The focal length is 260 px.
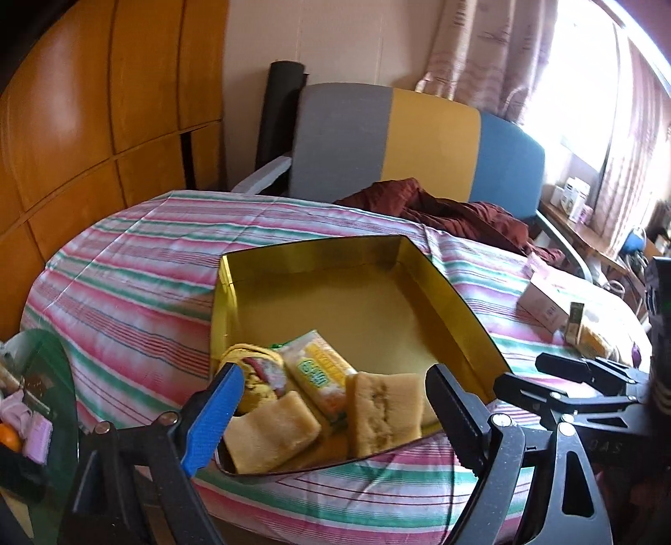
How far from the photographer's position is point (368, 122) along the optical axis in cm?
84.8

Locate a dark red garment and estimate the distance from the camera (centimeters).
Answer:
(440, 210), 63.2 centimeters

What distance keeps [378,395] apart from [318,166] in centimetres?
99.0

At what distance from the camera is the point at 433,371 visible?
105 mm

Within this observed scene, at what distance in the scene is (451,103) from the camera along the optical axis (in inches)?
29.69

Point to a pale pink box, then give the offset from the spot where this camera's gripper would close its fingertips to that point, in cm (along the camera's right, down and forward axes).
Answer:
[541,298], offset (35.3, -2.7, 20.2)

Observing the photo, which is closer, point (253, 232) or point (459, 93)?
point (253, 232)

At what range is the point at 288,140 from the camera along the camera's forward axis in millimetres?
995

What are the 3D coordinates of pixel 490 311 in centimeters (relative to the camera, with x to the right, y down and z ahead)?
(24.5, 2.8, 34.8)

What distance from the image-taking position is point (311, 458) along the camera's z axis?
0.627 feet

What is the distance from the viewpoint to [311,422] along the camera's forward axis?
6.55 inches

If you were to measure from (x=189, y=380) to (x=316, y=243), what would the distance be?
0.241 meters

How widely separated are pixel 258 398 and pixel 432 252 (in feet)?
1.301

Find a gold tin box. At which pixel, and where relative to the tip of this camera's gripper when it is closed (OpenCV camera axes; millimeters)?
(319, 247), offset (-20, -100, 230)

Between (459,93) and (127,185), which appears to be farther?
(459,93)

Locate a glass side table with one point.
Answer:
(46, 377)

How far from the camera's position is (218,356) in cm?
22.3

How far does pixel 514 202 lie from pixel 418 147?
0.492m

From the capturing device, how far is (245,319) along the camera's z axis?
1.004 feet

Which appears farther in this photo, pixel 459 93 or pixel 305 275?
pixel 459 93

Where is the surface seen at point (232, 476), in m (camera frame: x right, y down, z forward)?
(-0.069, 0.124, 0.133)
